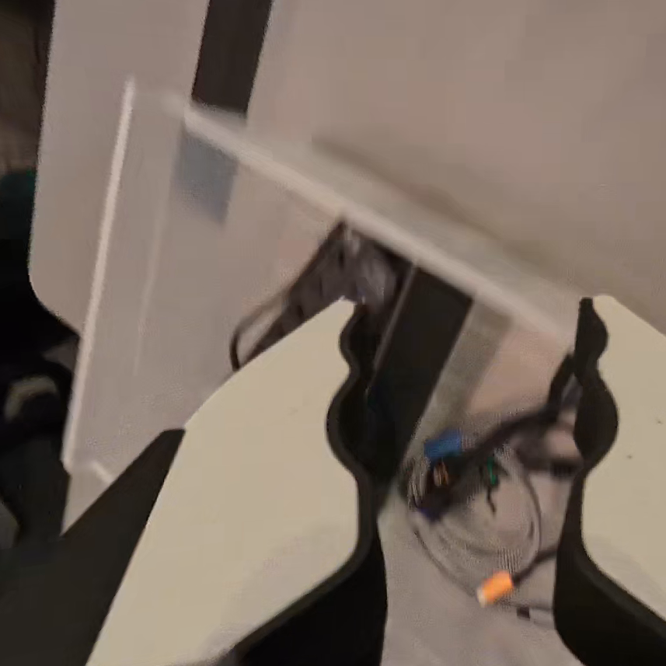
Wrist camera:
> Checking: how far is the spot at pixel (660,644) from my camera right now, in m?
0.06 m
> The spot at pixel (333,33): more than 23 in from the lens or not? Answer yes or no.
no
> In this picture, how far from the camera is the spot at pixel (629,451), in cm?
8 cm
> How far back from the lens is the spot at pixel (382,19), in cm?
32 cm
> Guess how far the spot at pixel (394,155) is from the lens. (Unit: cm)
33 cm
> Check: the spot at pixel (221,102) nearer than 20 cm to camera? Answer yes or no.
no
